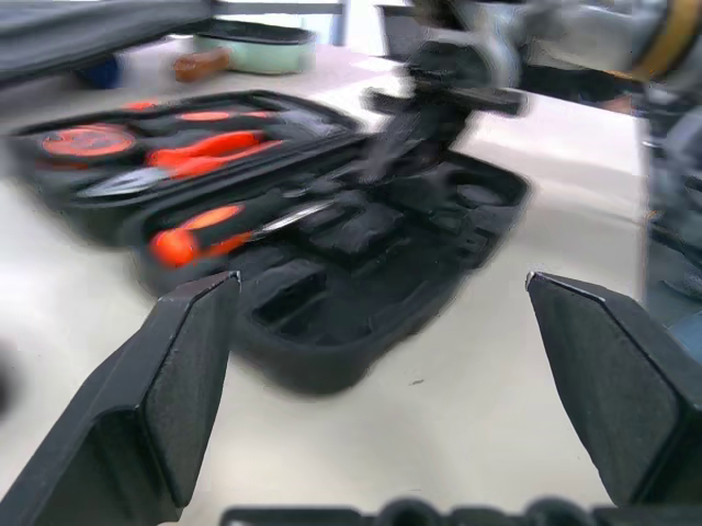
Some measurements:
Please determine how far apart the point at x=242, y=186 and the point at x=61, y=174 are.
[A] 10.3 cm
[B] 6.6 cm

A

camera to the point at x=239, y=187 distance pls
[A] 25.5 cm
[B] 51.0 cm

A

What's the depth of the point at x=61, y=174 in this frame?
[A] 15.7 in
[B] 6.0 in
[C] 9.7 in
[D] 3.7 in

C

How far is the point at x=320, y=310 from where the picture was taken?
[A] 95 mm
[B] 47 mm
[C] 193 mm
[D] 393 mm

C

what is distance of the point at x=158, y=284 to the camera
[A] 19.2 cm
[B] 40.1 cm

A

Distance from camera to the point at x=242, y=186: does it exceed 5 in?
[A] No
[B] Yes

B

